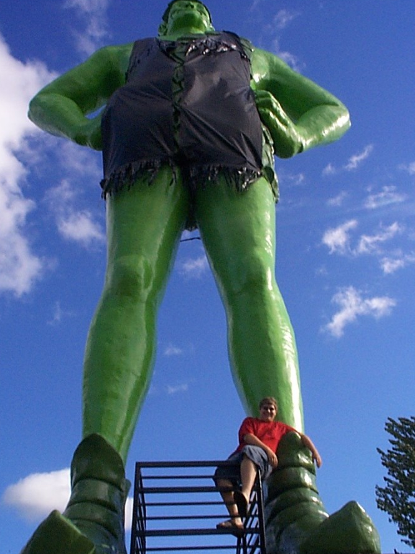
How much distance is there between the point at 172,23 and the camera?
5.20m

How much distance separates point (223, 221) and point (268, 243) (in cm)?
28

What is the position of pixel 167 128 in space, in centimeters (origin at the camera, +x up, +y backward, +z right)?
(88, -390, -24)

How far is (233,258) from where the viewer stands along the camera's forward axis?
356cm

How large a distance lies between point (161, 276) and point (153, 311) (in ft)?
0.88

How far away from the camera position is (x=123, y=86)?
4.20 m

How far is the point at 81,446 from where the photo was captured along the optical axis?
2.63m

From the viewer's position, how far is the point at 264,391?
9.99 feet

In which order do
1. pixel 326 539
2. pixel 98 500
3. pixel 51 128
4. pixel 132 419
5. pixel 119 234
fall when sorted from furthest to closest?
pixel 51 128, pixel 119 234, pixel 132 419, pixel 98 500, pixel 326 539

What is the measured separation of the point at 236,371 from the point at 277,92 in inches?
97.7

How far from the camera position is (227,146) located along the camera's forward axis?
3.86 metres

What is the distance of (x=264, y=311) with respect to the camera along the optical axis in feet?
10.8

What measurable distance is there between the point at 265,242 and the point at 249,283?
0.35 metres

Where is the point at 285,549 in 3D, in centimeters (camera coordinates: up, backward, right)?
(-97, -239, 28)

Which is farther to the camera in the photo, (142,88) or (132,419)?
(142,88)

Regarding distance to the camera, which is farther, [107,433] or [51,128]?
[51,128]

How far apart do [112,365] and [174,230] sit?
1044 millimetres

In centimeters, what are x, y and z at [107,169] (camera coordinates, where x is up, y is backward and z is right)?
(65, -401, -60)

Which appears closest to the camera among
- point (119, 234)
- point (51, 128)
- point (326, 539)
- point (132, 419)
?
point (326, 539)

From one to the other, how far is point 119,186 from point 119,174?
7 cm

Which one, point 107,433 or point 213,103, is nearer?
point 107,433

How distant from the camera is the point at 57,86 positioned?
15.2ft

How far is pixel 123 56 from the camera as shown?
4756mm
